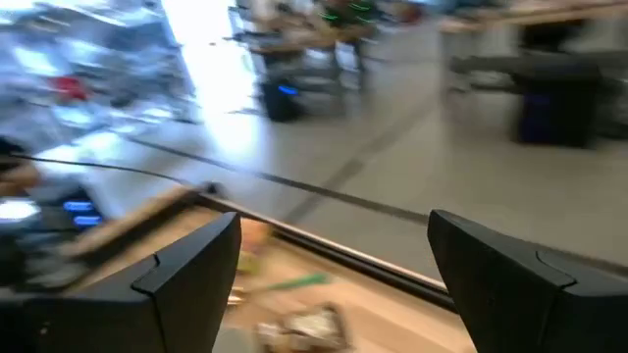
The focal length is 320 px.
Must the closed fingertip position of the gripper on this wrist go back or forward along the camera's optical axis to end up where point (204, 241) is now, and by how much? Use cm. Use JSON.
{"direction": "back", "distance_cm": 2.9}

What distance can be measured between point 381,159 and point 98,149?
3845mm

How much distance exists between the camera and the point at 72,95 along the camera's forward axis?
4.034 m

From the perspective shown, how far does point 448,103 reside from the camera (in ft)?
11.780

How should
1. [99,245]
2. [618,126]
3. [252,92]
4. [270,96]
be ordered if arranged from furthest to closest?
[252,92] → [270,96] → [618,126] → [99,245]

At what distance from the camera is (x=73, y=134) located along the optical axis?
163.61 inches

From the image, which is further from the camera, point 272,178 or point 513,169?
point 272,178

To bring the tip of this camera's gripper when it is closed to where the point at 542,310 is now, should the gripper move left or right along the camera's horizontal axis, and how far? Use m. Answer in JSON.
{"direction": "right", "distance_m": 0.035}

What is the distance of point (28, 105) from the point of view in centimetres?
380.6

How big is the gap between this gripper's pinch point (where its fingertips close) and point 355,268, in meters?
0.445

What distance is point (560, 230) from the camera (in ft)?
5.593

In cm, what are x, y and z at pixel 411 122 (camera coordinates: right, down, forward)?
(104.3, -56.8, 334.9)

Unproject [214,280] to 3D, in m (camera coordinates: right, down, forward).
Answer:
(-0.026, 0.028, 0.083)

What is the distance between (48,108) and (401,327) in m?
5.011

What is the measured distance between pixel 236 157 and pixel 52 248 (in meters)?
2.854

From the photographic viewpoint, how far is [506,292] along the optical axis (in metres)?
0.071

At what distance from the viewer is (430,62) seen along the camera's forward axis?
4603mm

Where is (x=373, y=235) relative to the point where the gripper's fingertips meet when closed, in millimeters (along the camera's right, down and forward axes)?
(369, 355, 1877)

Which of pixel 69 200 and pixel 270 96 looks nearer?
pixel 69 200

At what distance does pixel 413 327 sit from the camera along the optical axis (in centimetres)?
42.3

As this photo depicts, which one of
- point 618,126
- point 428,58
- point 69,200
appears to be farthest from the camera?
point 428,58

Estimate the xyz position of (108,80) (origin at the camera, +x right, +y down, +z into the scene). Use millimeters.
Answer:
(-2737, -1275, 4228)

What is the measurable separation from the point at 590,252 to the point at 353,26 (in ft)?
9.599

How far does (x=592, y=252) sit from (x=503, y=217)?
432 millimetres

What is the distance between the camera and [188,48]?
4717mm

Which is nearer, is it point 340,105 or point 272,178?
point 272,178

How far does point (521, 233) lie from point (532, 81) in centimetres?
118.5
